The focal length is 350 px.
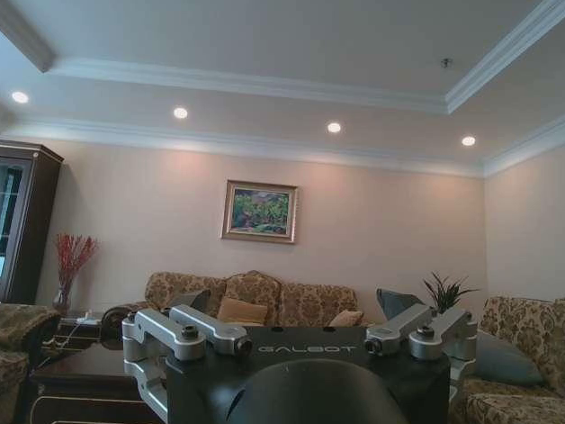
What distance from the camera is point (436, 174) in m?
4.09

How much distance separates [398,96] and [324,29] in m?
1.05

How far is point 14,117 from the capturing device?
375.0cm

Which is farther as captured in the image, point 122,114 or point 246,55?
point 122,114

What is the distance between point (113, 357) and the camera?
68.55 inches

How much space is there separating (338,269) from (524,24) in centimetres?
253.4

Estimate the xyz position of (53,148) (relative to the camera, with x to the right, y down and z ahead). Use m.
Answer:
(-2.473, -0.691, 3.738)

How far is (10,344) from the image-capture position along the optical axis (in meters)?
1.95

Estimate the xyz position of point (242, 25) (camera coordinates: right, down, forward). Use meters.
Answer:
(-0.270, -1.257, 2.365)

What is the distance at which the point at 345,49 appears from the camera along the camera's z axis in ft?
8.30

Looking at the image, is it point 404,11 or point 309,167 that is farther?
point 309,167

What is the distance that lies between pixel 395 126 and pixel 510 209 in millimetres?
1515

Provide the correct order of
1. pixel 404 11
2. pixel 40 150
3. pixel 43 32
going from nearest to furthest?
1. pixel 404 11
2. pixel 43 32
3. pixel 40 150

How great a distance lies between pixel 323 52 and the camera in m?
2.59

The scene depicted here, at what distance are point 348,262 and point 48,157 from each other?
10.648 feet

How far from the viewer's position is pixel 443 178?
4092mm

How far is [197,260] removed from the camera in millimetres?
3643

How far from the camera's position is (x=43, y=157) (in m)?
3.38

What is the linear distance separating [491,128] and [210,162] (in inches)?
111.98

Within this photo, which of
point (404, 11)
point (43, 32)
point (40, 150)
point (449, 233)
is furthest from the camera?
point (449, 233)

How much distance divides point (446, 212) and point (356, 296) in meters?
1.43

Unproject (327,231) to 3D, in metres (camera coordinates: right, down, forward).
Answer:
(0.492, 0.216, 3.835)

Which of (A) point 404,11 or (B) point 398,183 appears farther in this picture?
(B) point 398,183
